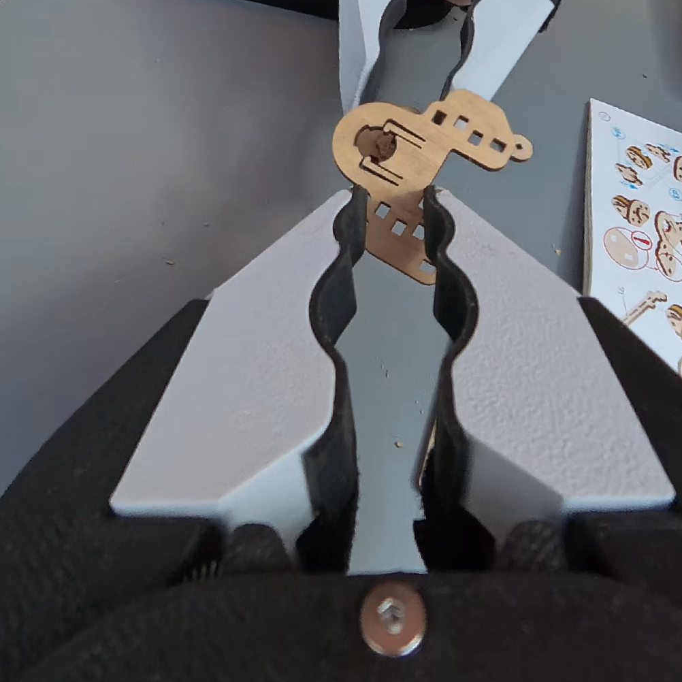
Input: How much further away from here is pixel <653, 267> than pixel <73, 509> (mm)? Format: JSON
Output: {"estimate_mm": 156}
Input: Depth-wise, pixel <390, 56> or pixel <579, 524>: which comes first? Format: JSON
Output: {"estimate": "pixel <579, 524>"}
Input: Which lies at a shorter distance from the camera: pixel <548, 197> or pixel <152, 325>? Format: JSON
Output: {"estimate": "pixel <152, 325>"}
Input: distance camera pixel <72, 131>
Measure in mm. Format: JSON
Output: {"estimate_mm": 216}
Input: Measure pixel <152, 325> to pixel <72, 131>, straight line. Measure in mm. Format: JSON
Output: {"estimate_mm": 87}
